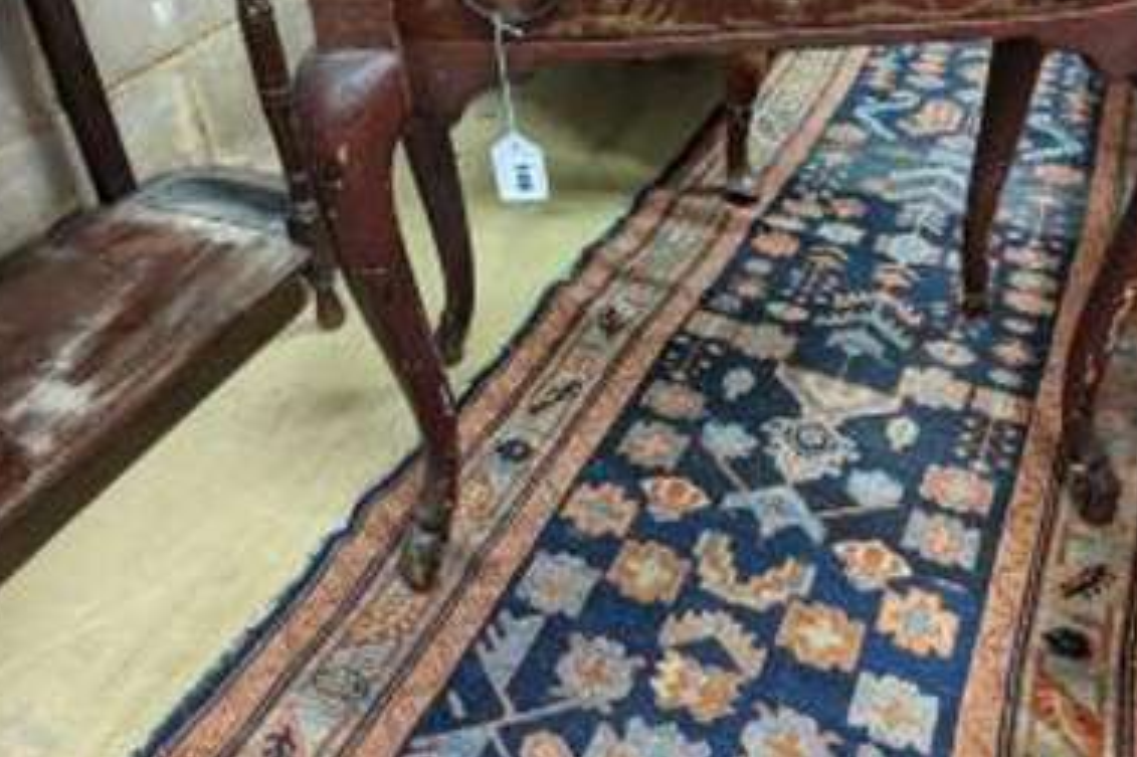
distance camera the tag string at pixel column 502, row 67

1.037 metres

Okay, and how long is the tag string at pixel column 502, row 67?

0.082 metres

